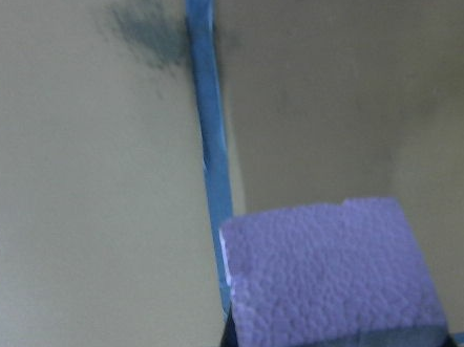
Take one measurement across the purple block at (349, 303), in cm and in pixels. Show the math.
Actual span: about 5.3 cm
Endpoints: (233, 318), (436, 292)
Span in the image = sqrt((436 - 233)^2 + (318 - 292)^2) = 205 px
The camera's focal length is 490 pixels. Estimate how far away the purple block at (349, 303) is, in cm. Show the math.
Distance = focal length * actual span / span in the image = 490 * 5.3 / 205 = 12.7 cm
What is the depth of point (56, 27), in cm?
16.1
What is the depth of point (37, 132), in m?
0.18
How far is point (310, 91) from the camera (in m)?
0.19
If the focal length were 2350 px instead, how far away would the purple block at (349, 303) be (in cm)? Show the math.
Distance = focal length * actual span / span in the image = 2350 * 5.3 / 205 = 60.8 cm
